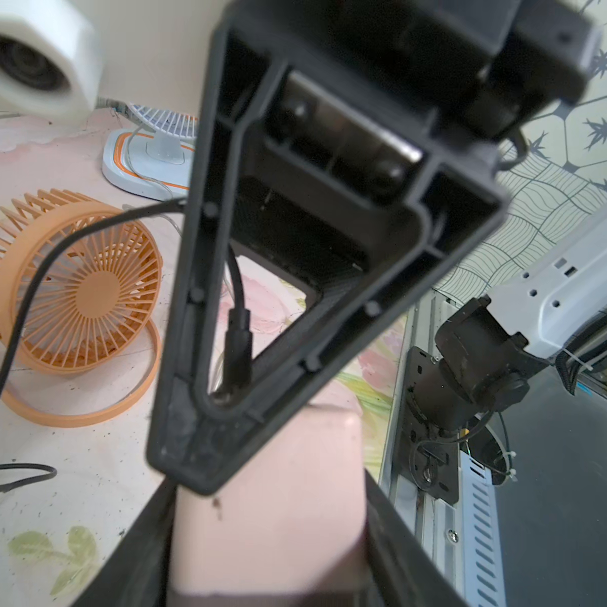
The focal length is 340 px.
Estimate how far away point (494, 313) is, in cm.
31.8
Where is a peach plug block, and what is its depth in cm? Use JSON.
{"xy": [274, 472], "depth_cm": 7.1}
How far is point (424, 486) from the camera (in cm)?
34.4
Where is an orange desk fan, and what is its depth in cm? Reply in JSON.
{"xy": [80, 294], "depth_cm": 25.3}
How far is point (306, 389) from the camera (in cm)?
6.5
